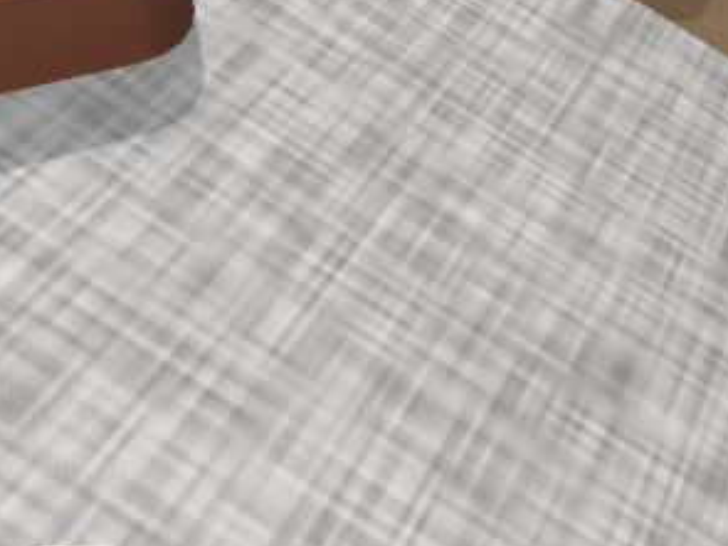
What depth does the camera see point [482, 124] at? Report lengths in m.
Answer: Around 0.182 metres.
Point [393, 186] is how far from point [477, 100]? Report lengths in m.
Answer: I get 0.037 metres.
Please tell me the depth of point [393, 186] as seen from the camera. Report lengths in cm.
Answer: Roughly 17.2 centimetres from the viewpoint.
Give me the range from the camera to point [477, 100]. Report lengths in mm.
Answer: It's roughly 185 millimetres from the lens.
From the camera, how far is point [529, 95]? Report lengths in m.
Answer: The camera is 0.188 metres from point [529, 95].
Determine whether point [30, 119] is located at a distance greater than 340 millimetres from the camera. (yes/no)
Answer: no
